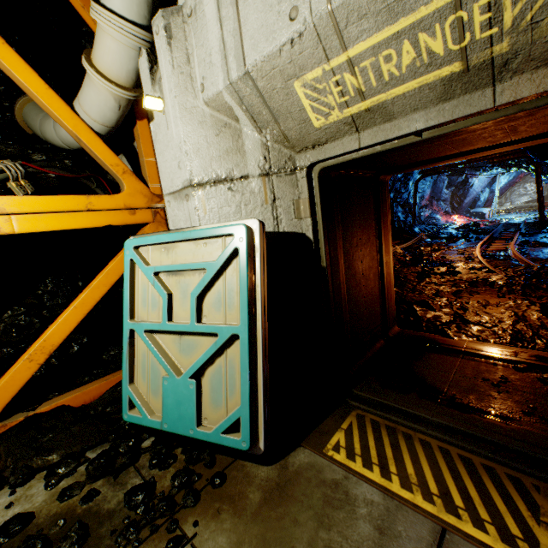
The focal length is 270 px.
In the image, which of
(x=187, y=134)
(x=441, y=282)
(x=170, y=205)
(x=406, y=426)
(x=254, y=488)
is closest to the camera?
(x=254, y=488)

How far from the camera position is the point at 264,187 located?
273 centimetres

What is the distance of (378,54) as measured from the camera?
1726 mm

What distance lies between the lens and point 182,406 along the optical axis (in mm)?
2484

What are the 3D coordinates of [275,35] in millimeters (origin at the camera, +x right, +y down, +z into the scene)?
(9, -1673, 1923)

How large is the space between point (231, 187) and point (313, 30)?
1398mm

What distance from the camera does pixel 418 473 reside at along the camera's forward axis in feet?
6.64

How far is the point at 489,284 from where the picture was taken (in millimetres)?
5508

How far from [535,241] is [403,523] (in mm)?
11249

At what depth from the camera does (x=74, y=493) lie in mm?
2264

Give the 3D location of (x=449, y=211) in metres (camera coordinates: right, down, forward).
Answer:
(13.45, -4.77, 21.05)

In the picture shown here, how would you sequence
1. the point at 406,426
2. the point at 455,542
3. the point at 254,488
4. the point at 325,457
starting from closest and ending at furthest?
the point at 455,542
the point at 254,488
the point at 325,457
the point at 406,426

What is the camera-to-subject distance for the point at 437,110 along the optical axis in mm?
1827

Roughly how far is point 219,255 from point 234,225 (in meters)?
0.29

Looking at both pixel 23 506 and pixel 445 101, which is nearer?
pixel 445 101

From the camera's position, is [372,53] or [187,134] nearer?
[372,53]

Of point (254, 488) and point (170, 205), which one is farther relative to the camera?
point (170, 205)

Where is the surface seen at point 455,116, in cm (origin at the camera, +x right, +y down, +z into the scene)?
(117, -102, 177)

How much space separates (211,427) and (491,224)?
20.4 meters

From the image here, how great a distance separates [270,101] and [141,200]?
2444mm

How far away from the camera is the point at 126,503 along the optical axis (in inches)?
83.4

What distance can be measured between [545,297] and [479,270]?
237 centimetres

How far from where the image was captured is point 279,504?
1.98 metres
